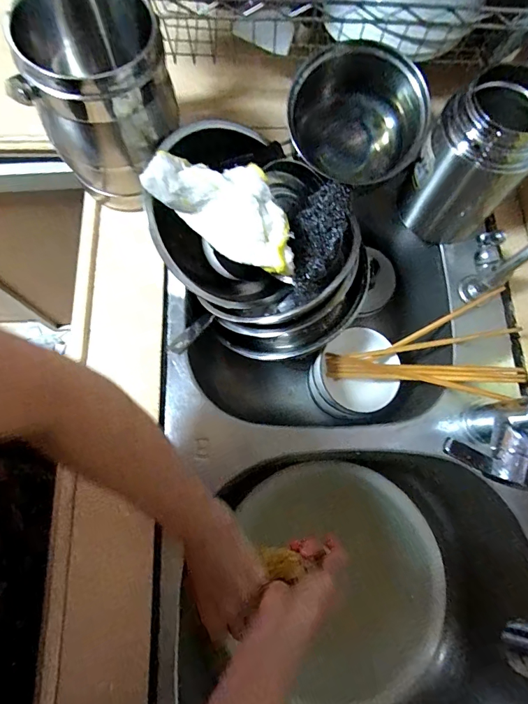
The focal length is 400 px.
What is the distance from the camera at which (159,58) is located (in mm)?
376

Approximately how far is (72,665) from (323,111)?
68.4 centimetres

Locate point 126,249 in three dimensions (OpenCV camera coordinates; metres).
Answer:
(-0.207, -0.154, 0.600)

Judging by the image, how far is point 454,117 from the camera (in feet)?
1.330

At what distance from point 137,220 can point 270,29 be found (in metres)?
0.285

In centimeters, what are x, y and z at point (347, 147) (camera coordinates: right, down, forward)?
(11.0, -26.8, 52.3)

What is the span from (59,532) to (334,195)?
0.468 meters

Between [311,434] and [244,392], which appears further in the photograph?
[244,392]

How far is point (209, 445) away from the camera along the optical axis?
44.5 cm

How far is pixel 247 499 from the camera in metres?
0.529

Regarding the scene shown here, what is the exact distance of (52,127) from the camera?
398 millimetres

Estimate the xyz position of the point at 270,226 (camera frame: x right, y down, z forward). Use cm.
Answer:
(0.7, -12.9, 40.9)

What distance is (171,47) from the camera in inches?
19.73

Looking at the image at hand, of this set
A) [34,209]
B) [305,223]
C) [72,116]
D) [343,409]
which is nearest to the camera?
[72,116]

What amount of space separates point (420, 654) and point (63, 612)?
1.317 ft

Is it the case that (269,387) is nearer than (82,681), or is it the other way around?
(82,681)

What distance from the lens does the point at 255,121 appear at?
1.831 feet

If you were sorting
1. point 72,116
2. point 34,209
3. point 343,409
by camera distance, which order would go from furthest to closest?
point 34,209 → point 343,409 → point 72,116

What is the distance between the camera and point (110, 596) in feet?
1.337

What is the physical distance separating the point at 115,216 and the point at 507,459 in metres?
0.550

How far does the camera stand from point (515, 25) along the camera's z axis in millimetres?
440

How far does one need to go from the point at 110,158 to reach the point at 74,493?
13.79 inches
